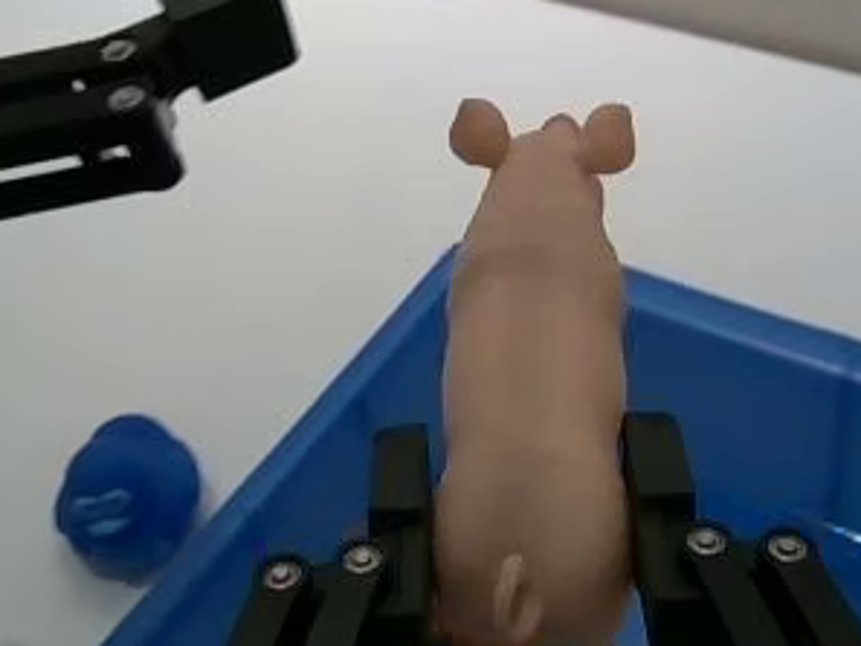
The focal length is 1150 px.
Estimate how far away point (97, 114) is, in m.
0.167
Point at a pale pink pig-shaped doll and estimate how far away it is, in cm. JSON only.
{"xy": [534, 575], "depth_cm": 15.4}
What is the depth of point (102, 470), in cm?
35.1
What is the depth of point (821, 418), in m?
0.320
